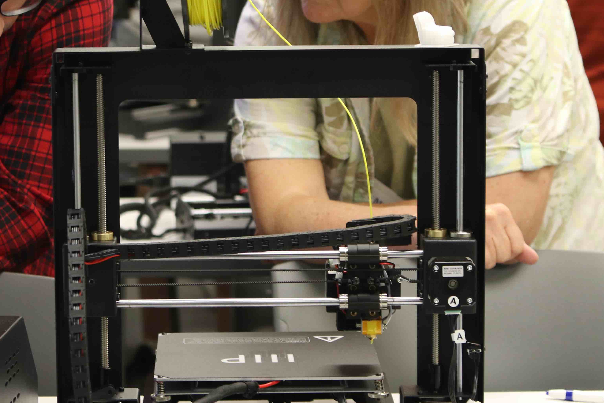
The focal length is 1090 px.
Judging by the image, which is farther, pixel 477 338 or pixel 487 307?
pixel 487 307

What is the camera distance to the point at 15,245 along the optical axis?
1561mm

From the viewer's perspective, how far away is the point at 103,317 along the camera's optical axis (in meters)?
1.13

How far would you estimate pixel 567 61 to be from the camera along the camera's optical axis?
1.70 metres

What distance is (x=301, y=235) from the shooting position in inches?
43.5

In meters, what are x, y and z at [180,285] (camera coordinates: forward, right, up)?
(1.16, -0.13, -0.09)

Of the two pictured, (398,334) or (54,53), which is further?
(398,334)

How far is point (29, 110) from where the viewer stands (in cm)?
157

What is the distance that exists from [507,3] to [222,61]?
70cm

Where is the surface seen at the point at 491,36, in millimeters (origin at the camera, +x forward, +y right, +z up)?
(1660, 286, 250)

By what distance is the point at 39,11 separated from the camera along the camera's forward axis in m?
1.57

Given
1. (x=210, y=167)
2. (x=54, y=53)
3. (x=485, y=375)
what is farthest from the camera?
(x=210, y=167)

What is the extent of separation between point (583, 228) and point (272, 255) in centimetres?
85

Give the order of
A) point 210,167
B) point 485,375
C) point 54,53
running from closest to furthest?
point 54,53 → point 485,375 → point 210,167

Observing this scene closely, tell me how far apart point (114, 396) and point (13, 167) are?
0.54 metres

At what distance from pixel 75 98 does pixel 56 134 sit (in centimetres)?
4

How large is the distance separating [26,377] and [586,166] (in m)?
0.98

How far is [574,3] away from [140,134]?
107 cm

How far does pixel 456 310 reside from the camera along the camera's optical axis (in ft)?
3.68

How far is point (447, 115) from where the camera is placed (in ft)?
3.75

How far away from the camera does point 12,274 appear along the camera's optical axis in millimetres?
1520

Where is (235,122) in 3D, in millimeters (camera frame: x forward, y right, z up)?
(1820, -112, 133)

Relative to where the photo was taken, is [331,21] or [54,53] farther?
[331,21]
